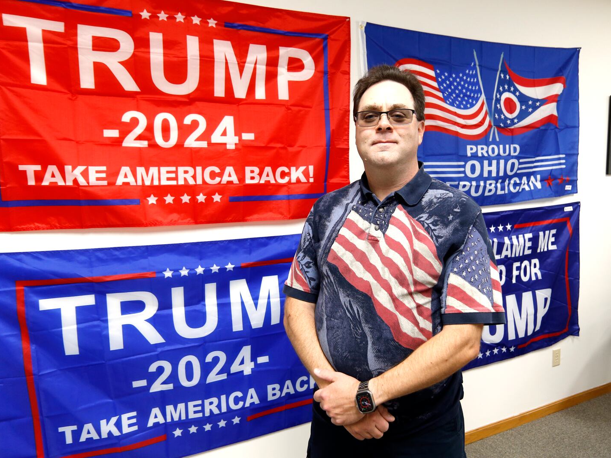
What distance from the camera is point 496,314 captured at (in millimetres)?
975

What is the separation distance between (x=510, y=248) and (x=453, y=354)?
1467mm

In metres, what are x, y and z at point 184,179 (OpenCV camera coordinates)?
(-0.43, -0.18, 1.54)

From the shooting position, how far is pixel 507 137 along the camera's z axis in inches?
85.0

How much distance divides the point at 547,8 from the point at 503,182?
0.97 m

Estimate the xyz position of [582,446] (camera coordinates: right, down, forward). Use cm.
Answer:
(142, 112, 220)

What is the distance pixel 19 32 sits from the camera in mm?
1301

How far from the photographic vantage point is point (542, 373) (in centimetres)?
250

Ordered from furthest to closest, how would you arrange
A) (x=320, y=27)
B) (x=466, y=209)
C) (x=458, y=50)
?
1. (x=458, y=50)
2. (x=320, y=27)
3. (x=466, y=209)

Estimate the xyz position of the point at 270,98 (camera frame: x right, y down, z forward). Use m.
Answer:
(-0.13, -0.50, 1.64)

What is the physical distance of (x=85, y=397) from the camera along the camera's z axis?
148cm

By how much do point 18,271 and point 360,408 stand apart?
114 centimetres

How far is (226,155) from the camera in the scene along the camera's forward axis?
1588 millimetres

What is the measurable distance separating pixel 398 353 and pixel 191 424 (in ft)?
3.26

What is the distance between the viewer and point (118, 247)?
1495 millimetres

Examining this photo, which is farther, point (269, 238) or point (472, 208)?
point (269, 238)

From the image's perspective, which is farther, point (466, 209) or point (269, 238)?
point (269, 238)

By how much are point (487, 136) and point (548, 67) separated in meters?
0.57

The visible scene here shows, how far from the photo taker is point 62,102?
4.50ft

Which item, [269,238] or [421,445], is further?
[269,238]

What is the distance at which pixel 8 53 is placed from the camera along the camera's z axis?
51.0 inches

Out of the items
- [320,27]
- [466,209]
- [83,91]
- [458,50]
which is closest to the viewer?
[466,209]

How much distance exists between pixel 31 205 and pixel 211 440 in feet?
3.52
